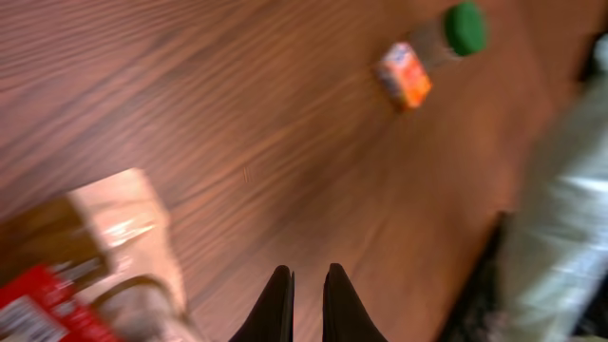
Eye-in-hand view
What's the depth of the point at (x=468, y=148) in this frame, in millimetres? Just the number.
512
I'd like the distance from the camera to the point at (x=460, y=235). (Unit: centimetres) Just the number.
48
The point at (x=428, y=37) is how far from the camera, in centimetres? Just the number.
40
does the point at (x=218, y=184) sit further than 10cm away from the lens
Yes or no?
Yes
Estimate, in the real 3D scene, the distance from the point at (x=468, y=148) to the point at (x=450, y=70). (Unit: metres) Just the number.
0.13
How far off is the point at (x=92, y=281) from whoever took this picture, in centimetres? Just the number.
19
